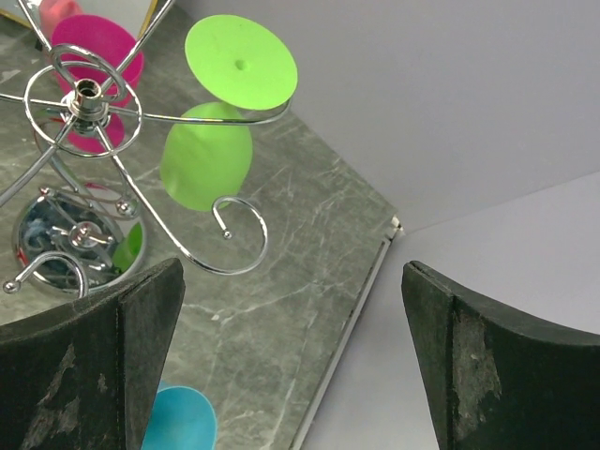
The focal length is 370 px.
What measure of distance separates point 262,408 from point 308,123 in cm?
49.1

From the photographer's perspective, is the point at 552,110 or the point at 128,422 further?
the point at 552,110

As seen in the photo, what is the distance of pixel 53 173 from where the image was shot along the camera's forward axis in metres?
0.467

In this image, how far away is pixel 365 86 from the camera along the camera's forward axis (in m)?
0.582

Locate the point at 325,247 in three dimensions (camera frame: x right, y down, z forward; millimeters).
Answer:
(33, 45, 649)

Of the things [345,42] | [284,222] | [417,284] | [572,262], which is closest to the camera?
[417,284]

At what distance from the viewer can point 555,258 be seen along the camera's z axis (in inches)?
17.60

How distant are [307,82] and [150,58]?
0.255 metres

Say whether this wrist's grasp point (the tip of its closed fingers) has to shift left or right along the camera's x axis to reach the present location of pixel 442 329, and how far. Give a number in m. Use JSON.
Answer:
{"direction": "right", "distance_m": 0.041}

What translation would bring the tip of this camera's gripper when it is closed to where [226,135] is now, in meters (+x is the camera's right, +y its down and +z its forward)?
(-0.061, -0.086, 0.145)

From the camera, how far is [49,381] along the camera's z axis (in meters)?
0.073

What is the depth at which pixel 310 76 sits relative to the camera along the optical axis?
61.5 centimetres

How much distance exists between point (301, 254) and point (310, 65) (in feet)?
1.022

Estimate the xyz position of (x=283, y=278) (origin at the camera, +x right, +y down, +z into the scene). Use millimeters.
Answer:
(-38, 91, 592)

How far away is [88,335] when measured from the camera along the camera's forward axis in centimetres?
8.5

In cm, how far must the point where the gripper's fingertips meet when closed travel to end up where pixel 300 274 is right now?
46.7

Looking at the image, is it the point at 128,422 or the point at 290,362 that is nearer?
the point at 128,422

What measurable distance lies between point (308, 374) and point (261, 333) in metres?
0.103

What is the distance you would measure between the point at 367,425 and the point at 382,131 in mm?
454

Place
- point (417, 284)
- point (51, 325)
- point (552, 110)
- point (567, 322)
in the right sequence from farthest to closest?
point (552, 110)
point (567, 322)
point (417, 284)
point (51, 325)

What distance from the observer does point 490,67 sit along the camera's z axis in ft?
1.530

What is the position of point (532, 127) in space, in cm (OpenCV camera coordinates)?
(30.4, -12.7, 49.1)

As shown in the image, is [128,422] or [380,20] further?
[380,20]

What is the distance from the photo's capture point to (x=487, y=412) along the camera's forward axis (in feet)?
0.259

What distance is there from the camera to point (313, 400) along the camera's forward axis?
56.5 centimetres

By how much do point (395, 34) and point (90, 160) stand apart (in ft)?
1.465

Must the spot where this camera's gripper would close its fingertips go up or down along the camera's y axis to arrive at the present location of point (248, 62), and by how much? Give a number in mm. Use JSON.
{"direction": "up", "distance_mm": 124}
